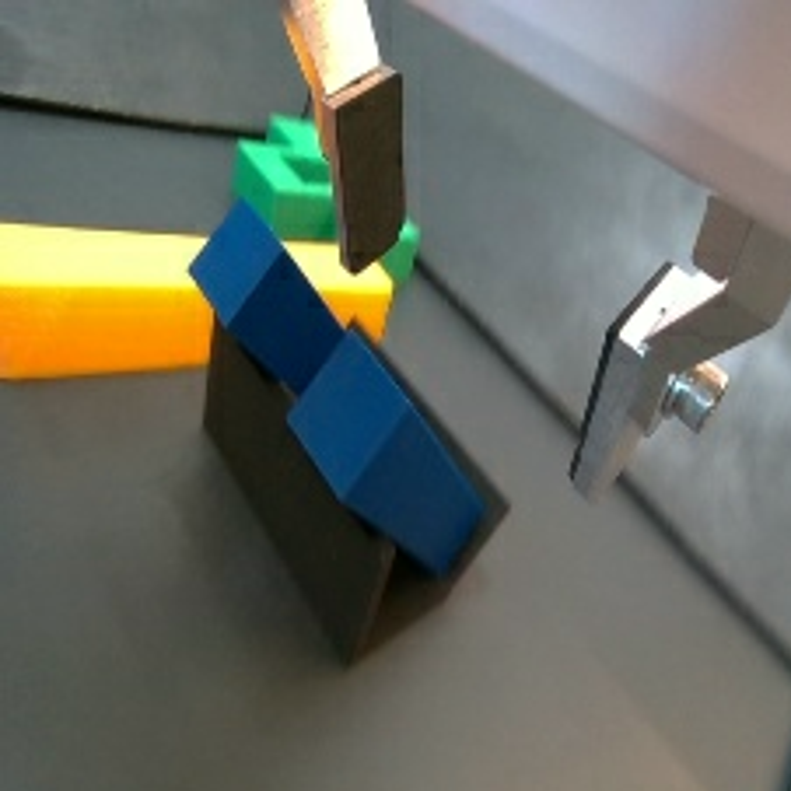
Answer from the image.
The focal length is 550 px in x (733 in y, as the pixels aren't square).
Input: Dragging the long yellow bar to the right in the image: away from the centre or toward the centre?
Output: toward the centre
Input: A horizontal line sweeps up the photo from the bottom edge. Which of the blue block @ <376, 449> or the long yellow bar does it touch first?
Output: the blue block
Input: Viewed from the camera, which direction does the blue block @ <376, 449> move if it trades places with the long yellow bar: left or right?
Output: left
